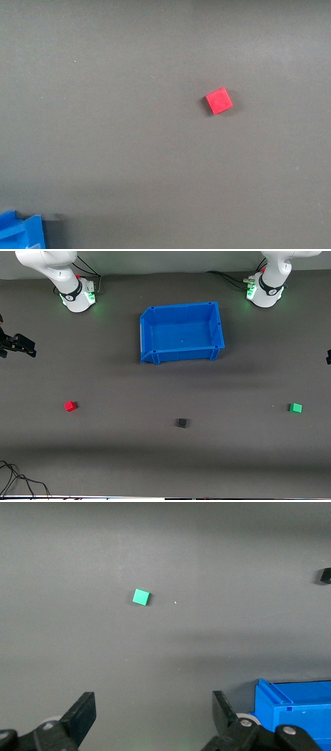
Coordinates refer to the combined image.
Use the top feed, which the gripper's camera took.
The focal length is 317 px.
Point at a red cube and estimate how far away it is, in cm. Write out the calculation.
Position in the image: (218, 101)
Edges: (214, 91), (224, 111)
Apparent span = sqrt((224 - 214)^2 + (111 - 91)^2) = 22 px
Actual span: about 3.8 cm
Depth = focal length * actual span / apparent span = 317 * 3.8 / 22 = 54.8 cm
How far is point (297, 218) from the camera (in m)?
0.613
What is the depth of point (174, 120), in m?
0.583
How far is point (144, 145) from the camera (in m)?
0.593
